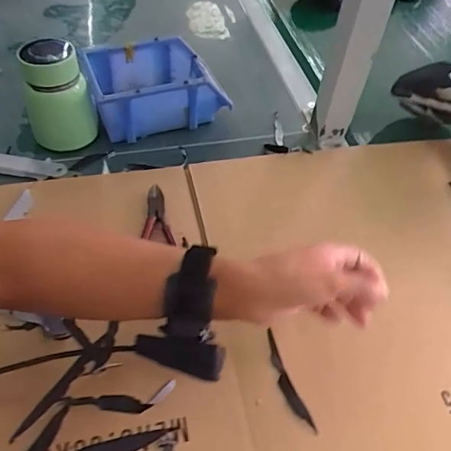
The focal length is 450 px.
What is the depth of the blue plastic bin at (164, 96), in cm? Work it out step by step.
Edge pixels: (97, 111), (219, 83)
Actual size: about 17.2 cm
Apparent size = sqrt((219 - 97)^2 + (111 - 83)^2) = 125 px
Distance from the camera = focal length * actual size / apparent size = 450 * 17.2 / 125 = 61.9 cm
